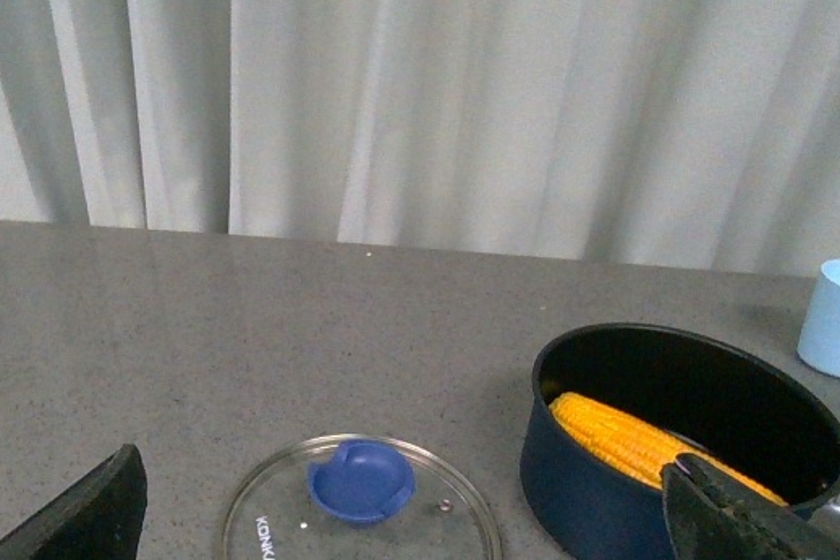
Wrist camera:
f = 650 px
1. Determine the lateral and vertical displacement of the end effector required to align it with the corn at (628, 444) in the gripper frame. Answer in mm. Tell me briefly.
You'd move 162 millimeters right and 174 millimeters down.
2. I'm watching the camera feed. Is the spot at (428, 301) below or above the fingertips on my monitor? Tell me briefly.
In the photo, the spot at (428, 301) is above the fingertips.
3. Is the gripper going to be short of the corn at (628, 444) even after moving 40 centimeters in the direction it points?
No
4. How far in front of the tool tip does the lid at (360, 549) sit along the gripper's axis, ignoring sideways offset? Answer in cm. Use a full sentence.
To be level with the lid at (360, 549), the gripper must still advance 19.0 centimeters.
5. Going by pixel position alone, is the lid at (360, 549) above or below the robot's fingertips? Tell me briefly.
In the photo, the lid at (360, 549) is below the robot's fingertips.
